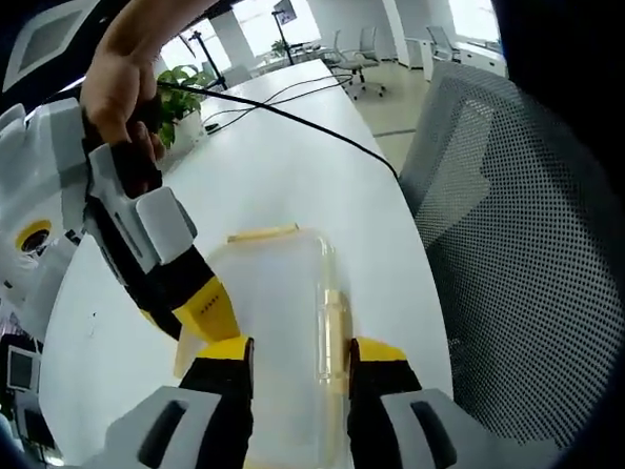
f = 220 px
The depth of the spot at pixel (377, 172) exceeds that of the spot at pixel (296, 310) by 4 inches.
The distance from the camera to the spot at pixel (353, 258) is 9 inches.
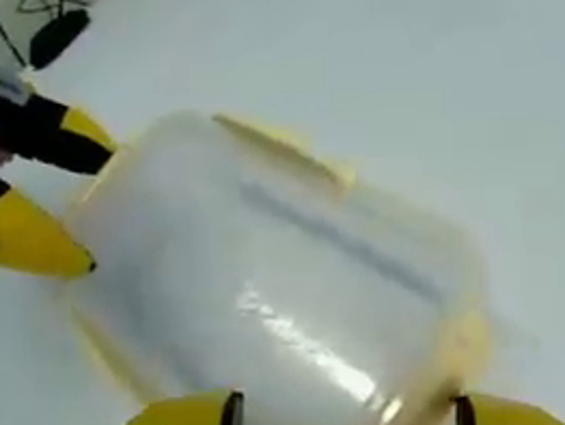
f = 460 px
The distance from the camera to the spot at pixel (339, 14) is 13 inches.
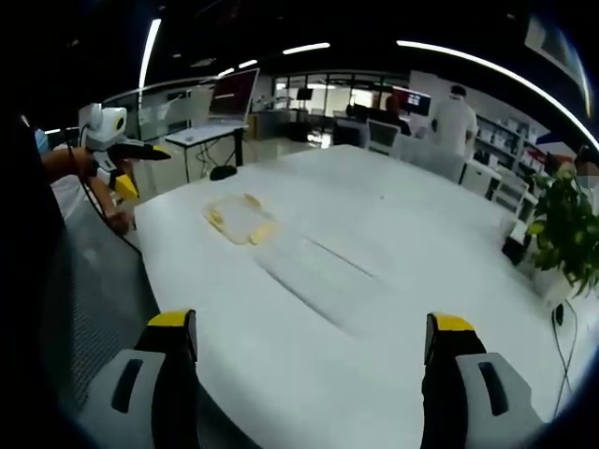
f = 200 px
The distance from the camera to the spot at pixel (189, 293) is 10 inches.
